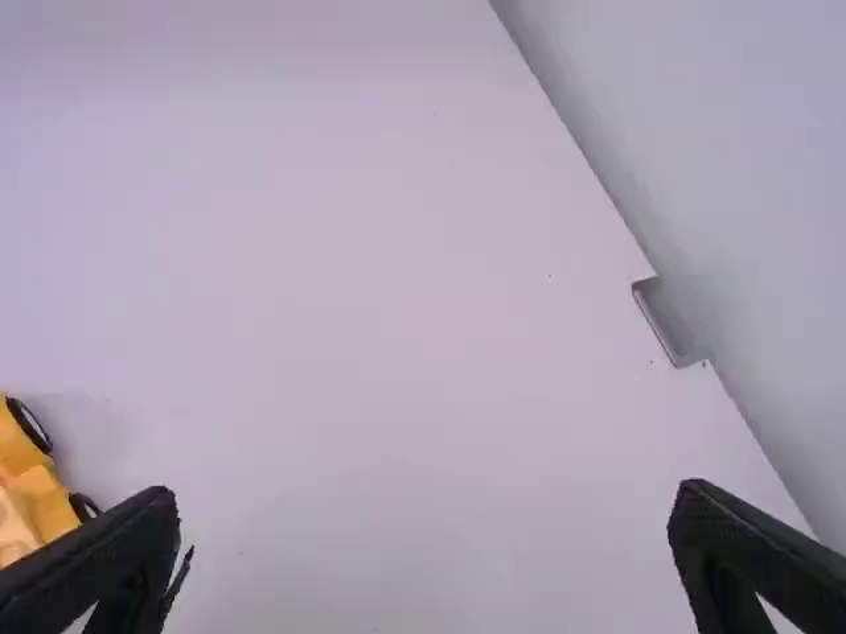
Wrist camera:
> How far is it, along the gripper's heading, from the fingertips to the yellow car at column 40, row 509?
Looks like 2.6 in.
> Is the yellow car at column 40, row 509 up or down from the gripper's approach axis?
Move the gripper down.
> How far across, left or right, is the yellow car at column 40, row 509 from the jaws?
Just about 5.5 in to the left.
